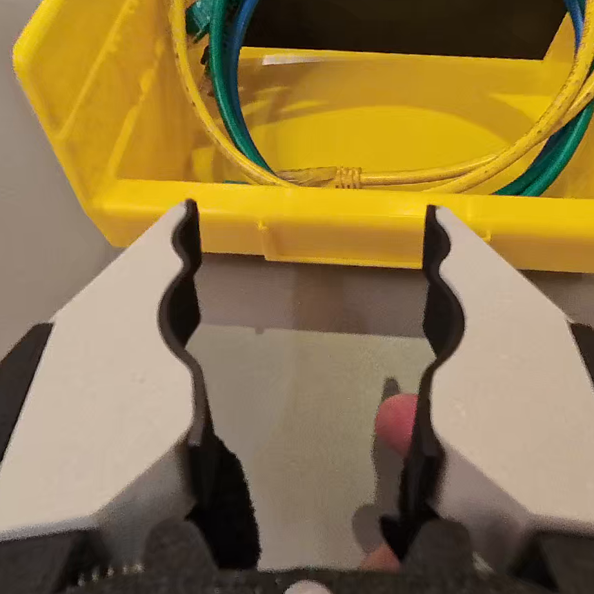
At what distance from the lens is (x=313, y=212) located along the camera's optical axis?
176mm

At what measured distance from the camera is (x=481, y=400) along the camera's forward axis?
77mm

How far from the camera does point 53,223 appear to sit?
24.7 cm

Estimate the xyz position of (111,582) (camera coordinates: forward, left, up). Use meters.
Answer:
(0.055, 0.018, -0.028)

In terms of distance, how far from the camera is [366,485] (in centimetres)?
18.3

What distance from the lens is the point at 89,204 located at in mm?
184

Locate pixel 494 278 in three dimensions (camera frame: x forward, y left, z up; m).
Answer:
(0.100, -0.039, 0.004)

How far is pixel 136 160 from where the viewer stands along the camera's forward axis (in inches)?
8.13

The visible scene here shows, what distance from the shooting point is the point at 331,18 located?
270mm

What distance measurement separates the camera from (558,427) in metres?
0.072

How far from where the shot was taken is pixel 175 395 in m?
0.080

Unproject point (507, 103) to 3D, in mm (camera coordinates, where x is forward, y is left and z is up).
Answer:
(259, -111, 103)
